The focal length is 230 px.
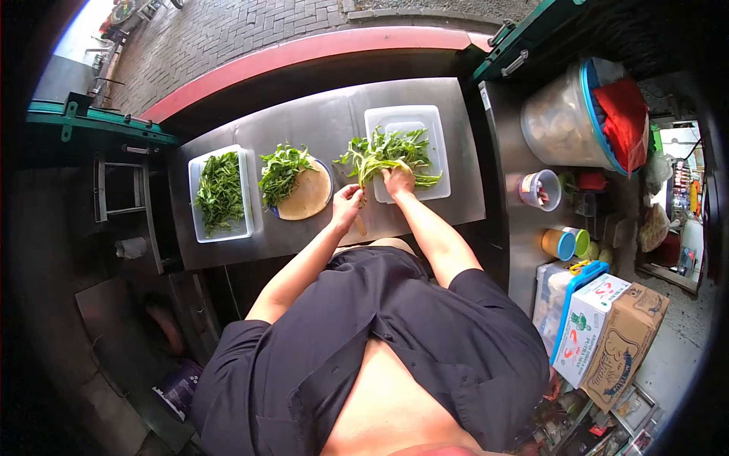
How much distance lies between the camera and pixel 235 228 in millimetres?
826

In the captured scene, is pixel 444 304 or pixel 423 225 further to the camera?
pixel 423 225

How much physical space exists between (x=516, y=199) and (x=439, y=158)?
0.348 metres

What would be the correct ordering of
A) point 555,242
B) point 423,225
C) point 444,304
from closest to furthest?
point 444,304 < point 423,225 < point 555,242

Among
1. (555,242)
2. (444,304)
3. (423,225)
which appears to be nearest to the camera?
(444,304)

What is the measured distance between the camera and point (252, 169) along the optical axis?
0.840 meters

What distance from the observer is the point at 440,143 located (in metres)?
0.786

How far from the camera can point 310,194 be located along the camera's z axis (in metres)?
0.813

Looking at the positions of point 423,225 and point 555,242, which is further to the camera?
point 555,242

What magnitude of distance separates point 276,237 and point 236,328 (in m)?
0.548

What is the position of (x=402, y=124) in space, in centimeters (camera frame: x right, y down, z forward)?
(12.9, -37.1, 77.9)

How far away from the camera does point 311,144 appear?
0.794 m

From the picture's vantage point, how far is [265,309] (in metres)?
0.400

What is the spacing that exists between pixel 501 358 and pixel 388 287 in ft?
0.673

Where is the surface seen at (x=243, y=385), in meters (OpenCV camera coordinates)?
(-0.125, 0.161, 0.172)

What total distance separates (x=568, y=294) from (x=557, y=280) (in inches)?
3.95

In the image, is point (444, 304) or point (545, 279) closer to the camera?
point (444, 304)

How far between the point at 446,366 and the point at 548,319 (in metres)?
0.959

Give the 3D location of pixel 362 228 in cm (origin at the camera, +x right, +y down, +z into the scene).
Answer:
(-1.7, 0.3, 82.4)

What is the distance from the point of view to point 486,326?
234 mm

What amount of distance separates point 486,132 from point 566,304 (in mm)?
853

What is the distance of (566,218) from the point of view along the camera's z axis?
796 mm

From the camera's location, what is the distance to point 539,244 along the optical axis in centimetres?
80.1
